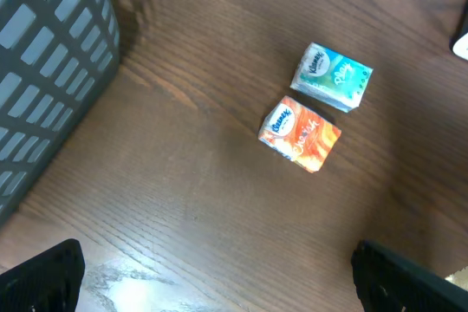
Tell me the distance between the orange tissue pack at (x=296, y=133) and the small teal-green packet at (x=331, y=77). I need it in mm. Around 74 mm.
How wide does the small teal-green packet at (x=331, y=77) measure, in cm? Around 5.3 cm.
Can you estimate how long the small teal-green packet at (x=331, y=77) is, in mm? Around 75 mm.
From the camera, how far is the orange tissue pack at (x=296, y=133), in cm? Around 29.8 cm.
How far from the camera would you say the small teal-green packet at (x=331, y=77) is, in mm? Around 306 mm.
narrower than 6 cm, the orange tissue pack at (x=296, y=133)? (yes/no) No.
